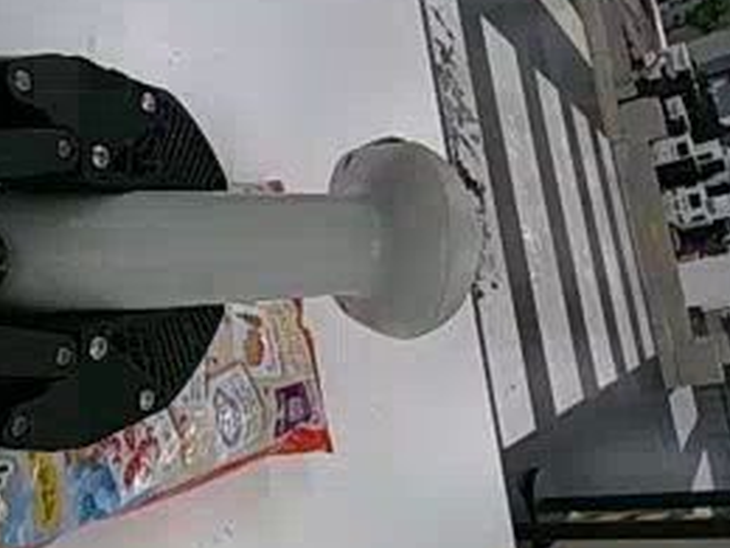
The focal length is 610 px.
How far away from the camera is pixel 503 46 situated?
11.866ft

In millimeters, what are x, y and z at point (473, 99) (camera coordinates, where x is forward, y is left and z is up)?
(2997, -545, 877)

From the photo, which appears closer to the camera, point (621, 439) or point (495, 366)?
point (495, 366)

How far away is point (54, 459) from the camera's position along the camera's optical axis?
23.5 centimetres

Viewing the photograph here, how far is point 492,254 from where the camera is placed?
110.36 inches

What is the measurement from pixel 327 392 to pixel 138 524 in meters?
0.160

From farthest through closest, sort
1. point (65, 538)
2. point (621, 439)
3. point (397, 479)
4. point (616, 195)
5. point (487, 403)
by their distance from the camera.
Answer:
point (616, 195) → point (621, 439) → point (487, 403) → point (397, 479) → point (65, 538)

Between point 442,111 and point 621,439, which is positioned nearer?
point 442,111

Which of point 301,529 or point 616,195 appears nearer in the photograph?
point 301,529

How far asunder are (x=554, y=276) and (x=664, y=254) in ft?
13.054

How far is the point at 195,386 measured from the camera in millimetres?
284

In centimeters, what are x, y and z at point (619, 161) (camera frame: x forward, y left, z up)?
(630.5, -273.2, 120.9)

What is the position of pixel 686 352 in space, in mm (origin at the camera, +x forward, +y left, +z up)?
(5991, -3276, -803)

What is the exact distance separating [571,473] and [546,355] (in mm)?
612

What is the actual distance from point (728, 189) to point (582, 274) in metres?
6.261

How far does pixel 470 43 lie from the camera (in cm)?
314.0

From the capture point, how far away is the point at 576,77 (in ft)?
17.612

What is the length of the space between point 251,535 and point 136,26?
0.997 feet

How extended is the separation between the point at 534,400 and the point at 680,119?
702.6 cm

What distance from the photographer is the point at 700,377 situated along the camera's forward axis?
19.039ft

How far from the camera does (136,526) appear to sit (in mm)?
309

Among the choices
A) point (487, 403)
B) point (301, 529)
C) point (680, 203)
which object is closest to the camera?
point (301, 529)

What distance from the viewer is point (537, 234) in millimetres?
3405
